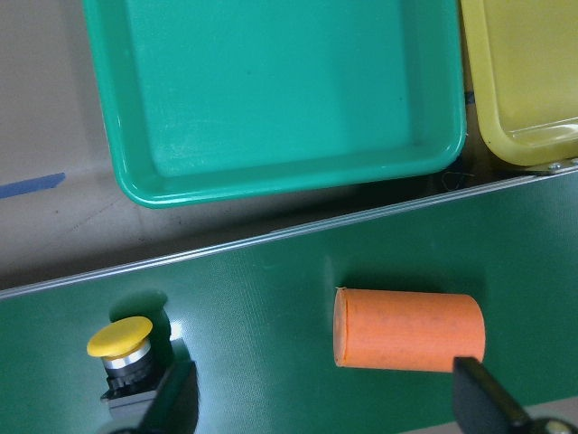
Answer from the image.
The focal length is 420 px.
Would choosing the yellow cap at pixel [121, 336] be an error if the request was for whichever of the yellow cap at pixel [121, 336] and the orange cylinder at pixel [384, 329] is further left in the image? no
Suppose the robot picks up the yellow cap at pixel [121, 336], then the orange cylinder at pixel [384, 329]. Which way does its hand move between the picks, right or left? right
